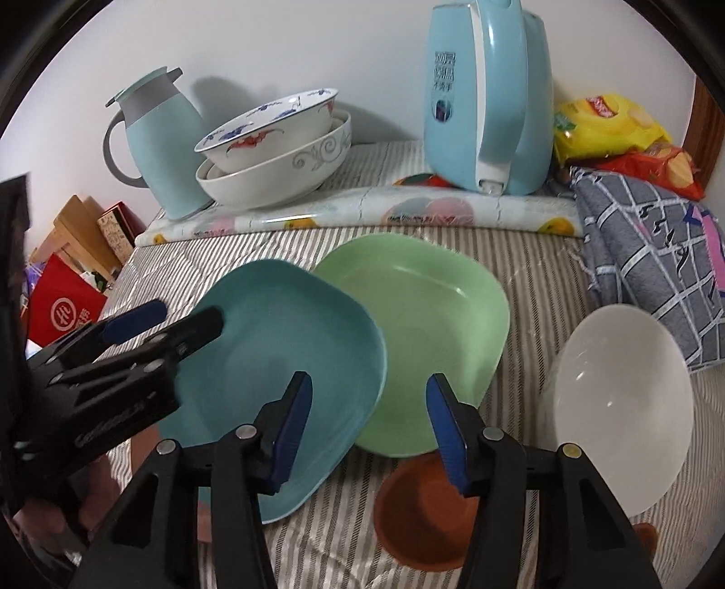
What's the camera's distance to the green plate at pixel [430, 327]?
0.20 m
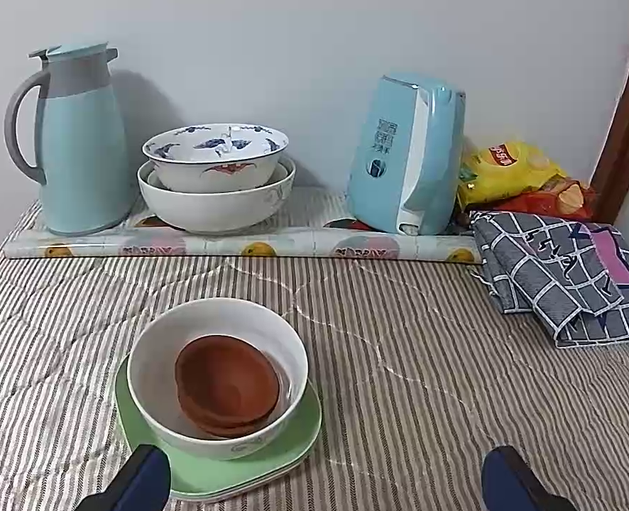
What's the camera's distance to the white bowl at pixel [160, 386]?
0.28 m
